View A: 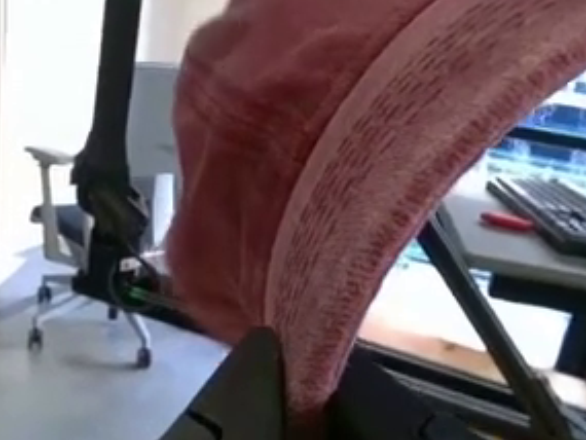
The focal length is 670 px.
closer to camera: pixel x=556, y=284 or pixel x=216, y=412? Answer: pixel x=216, y=412
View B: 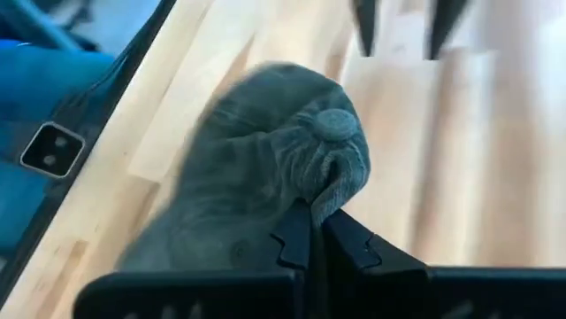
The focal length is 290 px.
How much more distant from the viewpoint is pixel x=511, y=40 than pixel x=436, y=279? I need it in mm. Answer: roughly 225mm
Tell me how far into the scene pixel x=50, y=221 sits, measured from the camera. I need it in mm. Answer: roughly 271mm
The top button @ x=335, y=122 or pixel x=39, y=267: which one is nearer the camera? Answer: the top button @ x=335, y=122
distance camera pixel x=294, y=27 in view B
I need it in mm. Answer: roughly 309mm
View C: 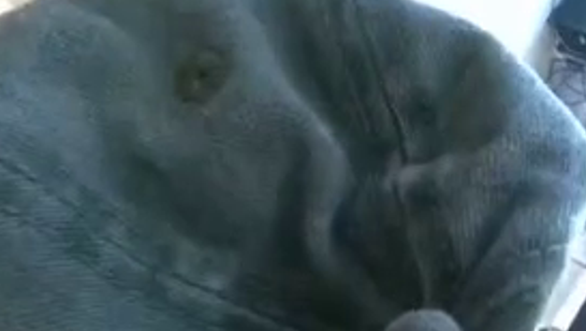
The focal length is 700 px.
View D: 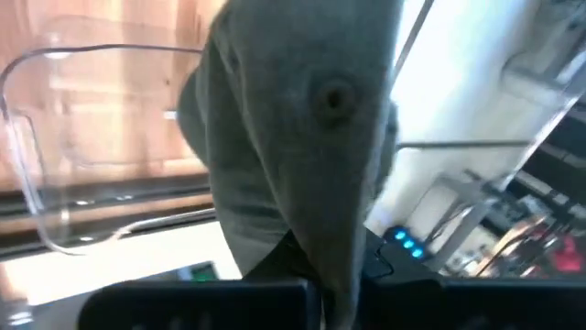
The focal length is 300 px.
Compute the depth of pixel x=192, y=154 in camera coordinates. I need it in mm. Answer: roughly 358mm
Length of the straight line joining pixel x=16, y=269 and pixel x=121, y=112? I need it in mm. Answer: roughly 224mm
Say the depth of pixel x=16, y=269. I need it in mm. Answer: roughly 328mm
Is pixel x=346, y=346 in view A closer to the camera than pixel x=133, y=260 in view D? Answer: yes
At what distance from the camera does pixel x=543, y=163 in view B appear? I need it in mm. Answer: roughly 218mm
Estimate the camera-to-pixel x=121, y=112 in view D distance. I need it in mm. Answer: roughly 286mm
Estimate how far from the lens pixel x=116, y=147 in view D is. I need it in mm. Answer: roughly 304mm
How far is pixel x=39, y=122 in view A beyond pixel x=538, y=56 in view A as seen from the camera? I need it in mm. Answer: roughly 2834mm
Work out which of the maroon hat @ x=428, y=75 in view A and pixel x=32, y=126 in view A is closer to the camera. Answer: the maroon hat @ x=428, y=75 in view A
